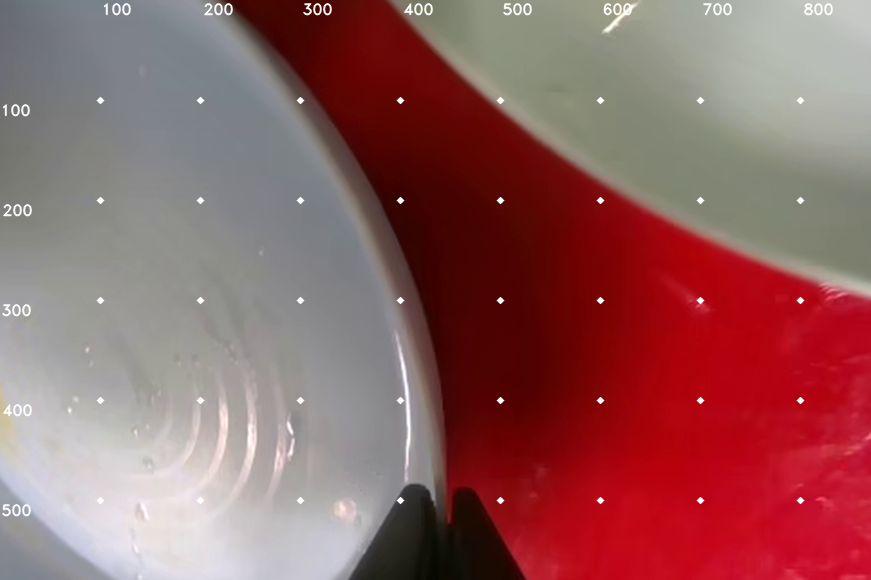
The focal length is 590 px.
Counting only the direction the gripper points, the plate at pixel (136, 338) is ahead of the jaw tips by three centimetres.
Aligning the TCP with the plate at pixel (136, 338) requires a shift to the left.
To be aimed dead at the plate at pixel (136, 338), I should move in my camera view up.
